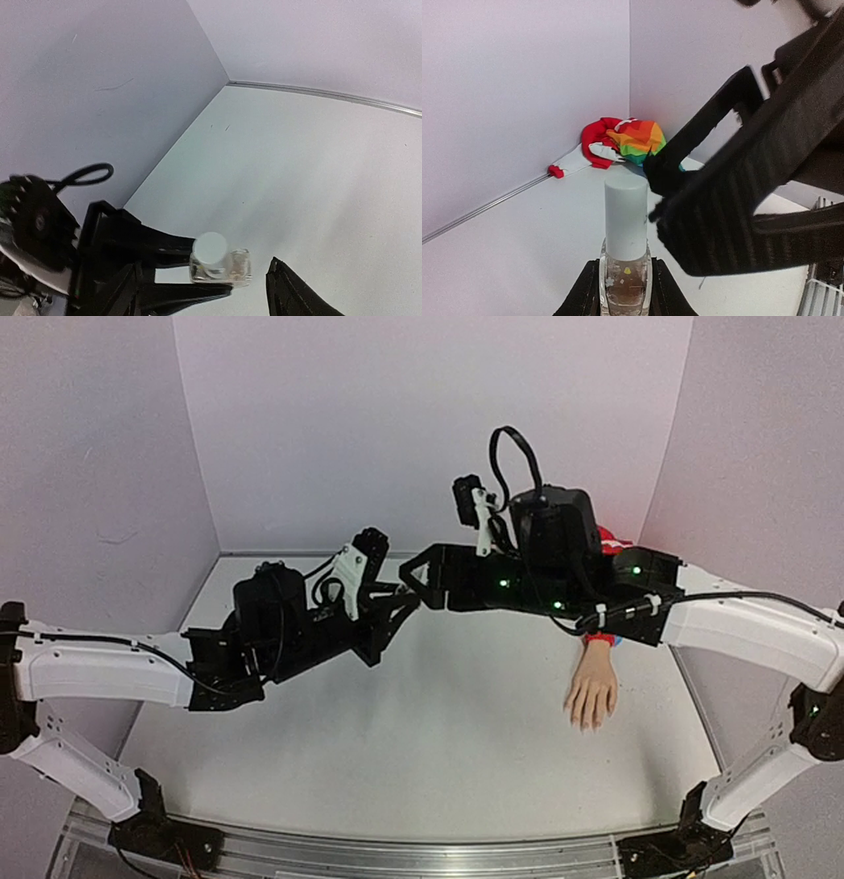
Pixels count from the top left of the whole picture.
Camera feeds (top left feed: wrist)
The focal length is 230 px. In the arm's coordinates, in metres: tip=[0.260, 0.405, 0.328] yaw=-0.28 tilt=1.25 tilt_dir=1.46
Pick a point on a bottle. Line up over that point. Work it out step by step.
Bottle: at (222, 265)
Spot straight below the gripper: (235, 283)
Offset right in the image ≈ 0.000 m
Offset up in the image ≈ 0.007 m
Image right, in the arm's axes = (cos(yaw), sin(yaw)) = (cos(-0.28), sin(-0.28)) = (0.961, -0.276)
Image up, in the arm's axes = (-sin(yaw), cos(yaw)) = (0.276, 0.961)
Move = offset right * image right + offset up * image up = 0.000 * (0.961, -0.276) + 0.007 * (0.276, 0.961) = (0.002, 0.007) m
Goal = tip + move = (0.260, 0.405) + (0.002, 0.007) = (0.262, 0.412) m
Length of the move = sqrt(0.002^2 + 0.007^2) = 0.007 m
Lined up already (within 0.02 m)? 0.007 < 0.02, so yes
